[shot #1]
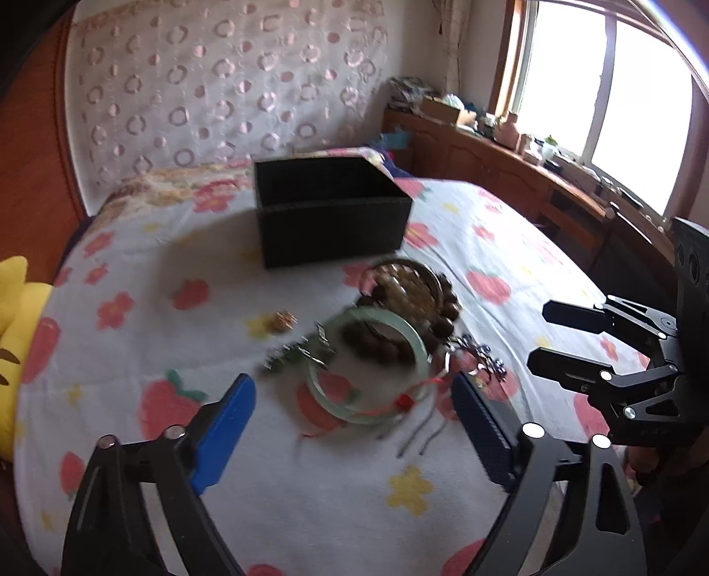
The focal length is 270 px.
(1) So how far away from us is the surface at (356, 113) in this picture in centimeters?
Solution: 177.2 cm.
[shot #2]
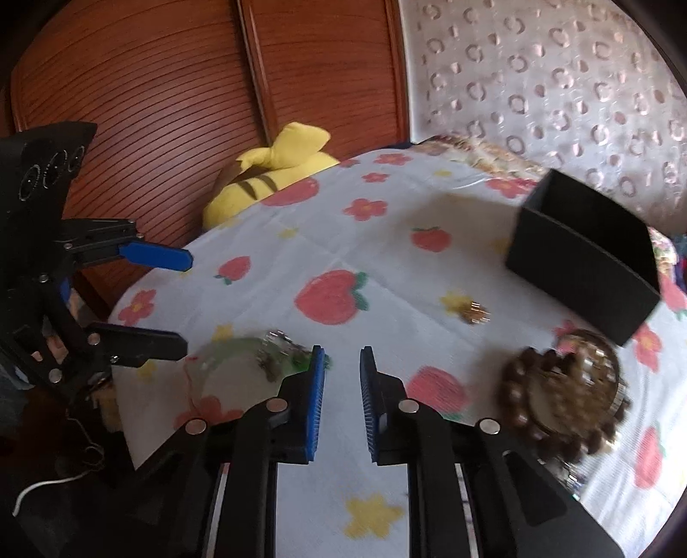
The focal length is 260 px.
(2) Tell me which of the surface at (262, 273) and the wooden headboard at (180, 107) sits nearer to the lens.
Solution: The surface at (262, 273).
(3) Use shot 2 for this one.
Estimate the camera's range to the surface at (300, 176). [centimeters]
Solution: 60.2 cm.
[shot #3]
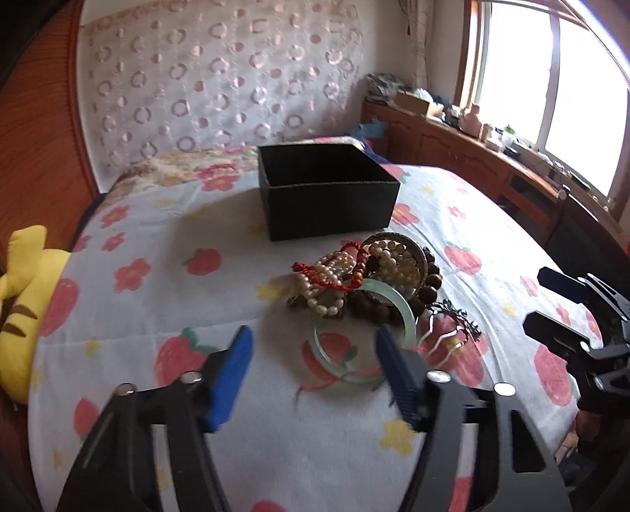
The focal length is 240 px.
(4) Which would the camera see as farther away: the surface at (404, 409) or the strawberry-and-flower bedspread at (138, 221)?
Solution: The strawberry-and-flower bedspread at (138, 221).
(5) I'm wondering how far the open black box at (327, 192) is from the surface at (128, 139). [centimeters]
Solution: 211.3 cm.
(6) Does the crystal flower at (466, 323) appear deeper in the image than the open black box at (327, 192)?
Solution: Nope.
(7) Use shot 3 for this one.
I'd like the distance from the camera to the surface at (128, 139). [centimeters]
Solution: 131.5 cm.
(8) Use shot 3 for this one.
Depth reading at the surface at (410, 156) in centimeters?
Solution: 159.2 cm.
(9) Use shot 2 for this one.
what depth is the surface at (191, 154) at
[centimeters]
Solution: 58.8 cm.
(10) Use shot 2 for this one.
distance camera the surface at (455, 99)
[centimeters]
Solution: 150.3 cm.
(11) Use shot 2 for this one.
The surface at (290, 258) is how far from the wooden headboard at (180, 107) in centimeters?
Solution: 66.5 cm.
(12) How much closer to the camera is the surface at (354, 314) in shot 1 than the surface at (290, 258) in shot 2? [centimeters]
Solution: 5.1 cm.
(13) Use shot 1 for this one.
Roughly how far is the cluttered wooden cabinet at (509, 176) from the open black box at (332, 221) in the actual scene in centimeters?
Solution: 141.0 cm.
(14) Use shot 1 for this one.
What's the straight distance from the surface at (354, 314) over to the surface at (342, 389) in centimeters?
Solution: 4.7 cm.
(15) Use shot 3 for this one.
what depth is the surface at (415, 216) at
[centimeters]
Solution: 28.3 cm.
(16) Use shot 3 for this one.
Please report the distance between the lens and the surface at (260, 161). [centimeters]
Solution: 23.2 cm.
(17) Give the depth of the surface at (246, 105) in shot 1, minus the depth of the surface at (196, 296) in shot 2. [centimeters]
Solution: 121.6 cm.
